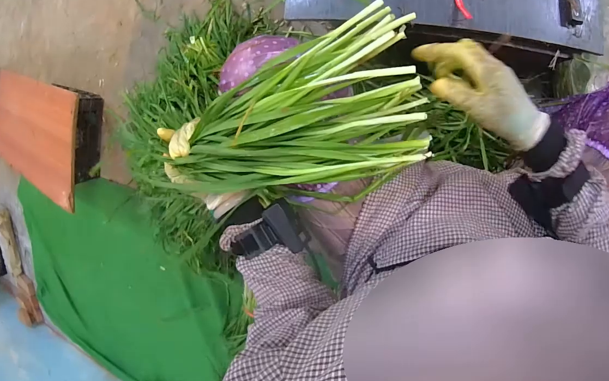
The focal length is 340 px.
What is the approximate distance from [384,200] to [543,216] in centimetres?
21.3

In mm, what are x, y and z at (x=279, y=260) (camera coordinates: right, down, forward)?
(-33, 89, 423)

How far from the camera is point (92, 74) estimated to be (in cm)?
100.1

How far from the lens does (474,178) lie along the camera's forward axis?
43.5cm

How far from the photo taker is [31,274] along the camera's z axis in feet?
4.483

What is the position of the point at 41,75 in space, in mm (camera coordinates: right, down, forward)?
(-1144, -439, 1048)

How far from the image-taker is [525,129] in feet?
0.950

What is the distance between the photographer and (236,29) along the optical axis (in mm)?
796

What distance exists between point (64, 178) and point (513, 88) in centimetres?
102.7

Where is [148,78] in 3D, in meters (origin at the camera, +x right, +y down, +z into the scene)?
(-0.515, -0.349, 0.967)

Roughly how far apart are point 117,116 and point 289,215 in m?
0.924

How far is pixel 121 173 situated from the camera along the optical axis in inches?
41.79

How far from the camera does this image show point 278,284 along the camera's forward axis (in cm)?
41.8

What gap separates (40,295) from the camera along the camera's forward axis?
1.379 m

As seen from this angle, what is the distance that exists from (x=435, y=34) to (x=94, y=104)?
1018 millimetres

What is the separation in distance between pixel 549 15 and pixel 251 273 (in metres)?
0.624

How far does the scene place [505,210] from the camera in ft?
1.317
